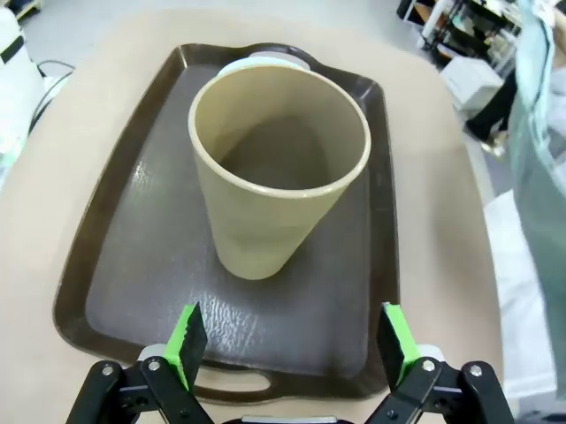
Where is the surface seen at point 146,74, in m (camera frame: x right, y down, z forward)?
(-0.185, -0.191, 0.367)

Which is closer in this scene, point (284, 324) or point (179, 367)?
point (179, 367)

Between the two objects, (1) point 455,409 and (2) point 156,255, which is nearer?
(1) point 455,409

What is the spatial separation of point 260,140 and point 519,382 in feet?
1.493

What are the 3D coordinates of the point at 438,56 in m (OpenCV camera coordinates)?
(1.225, -1.314, 2.169)

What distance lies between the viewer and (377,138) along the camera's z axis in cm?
35.6

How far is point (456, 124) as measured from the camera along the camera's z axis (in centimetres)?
43.1

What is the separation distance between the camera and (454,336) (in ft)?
0.894

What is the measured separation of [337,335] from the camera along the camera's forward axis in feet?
0.841

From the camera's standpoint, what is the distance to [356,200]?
0.322m

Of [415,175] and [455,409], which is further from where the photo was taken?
[415,175]

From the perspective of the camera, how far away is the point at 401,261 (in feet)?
0.987

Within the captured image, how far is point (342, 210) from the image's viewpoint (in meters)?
0.314

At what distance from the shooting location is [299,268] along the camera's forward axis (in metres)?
0.279

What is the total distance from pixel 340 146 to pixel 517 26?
2837 millimetres

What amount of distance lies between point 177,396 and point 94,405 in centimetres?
2.6

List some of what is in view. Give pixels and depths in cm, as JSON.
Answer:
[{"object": "tan cup", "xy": [279, 169], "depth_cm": 22.9}]

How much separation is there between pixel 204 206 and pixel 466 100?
210.8 cm
